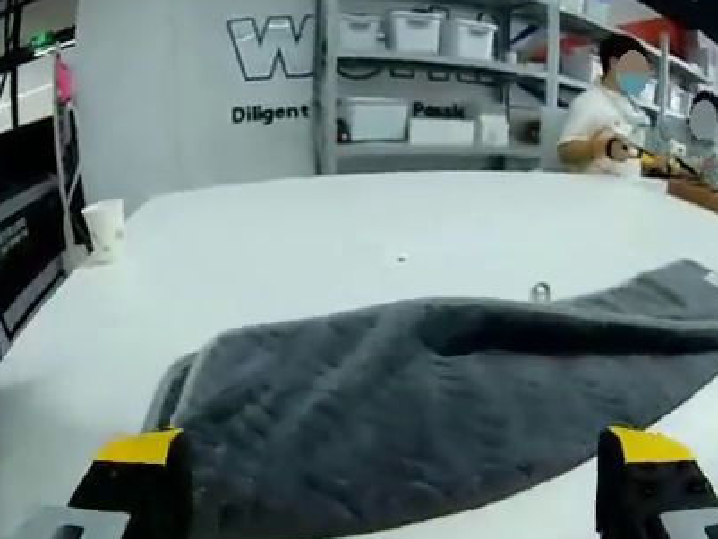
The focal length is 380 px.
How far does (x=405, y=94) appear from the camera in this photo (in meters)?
2.577

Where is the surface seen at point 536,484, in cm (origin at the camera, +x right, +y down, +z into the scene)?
(9.8, 12.3, 17.3)

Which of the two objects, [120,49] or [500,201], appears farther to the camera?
[120,49]

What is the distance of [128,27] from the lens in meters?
1.769

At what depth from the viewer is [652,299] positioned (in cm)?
34.4

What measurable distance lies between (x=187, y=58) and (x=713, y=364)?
2.786m

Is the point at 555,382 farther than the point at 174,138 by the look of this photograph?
No

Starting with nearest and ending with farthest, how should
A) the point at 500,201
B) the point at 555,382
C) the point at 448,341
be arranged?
the point at 555,382
the point at 448,341
the point at 500,201

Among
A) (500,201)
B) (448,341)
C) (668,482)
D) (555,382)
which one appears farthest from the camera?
(500,201)

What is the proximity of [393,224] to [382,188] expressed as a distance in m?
0.277

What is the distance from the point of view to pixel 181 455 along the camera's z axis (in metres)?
0.094

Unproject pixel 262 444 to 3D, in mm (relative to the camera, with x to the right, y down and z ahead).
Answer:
(-58, 101, 198)

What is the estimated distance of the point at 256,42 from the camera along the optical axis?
2.179 metres

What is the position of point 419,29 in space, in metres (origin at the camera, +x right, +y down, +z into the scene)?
(0.316, -1.361, 1.824)

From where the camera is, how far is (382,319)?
282 mm

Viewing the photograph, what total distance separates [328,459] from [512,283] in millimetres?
305

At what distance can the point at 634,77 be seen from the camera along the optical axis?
46.07 inches

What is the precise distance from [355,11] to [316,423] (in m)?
2.773

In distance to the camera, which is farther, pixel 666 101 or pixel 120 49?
pixel 666 101

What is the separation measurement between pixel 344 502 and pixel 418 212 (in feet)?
1.876

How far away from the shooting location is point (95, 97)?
6.036ft

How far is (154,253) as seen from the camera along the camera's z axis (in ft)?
1.726

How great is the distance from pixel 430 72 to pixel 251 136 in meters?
1.396
